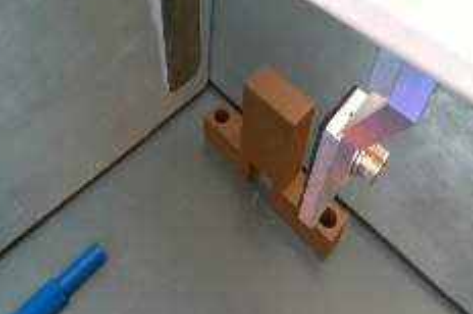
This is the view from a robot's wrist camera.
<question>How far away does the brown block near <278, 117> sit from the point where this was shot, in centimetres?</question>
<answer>About 28.0 cm.</answer>
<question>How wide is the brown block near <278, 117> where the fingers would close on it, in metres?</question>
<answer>About 0.063 m.</answer>
